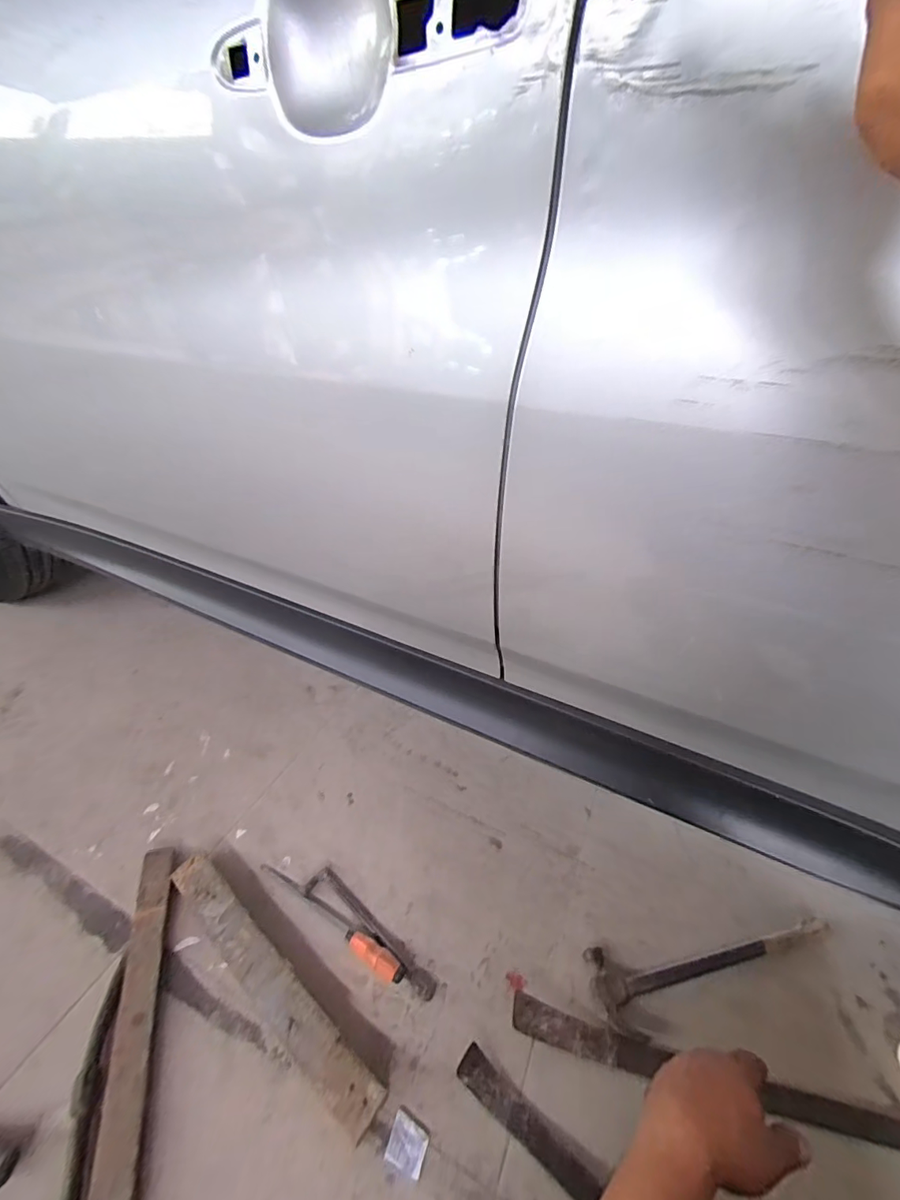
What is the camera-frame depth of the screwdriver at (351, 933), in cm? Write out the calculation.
Opposite edges: (271, 866), (397, 985)
True size parallel to the image plane ≈ 27.7 cm
Size in pixels = √((397 - 271)² + (985 - 866)²) = 173 px
Focal length ≈ 470 px
Distance = focal length · true size / size in pixels = 470 · 27.7 / 173 = 75.3 cm
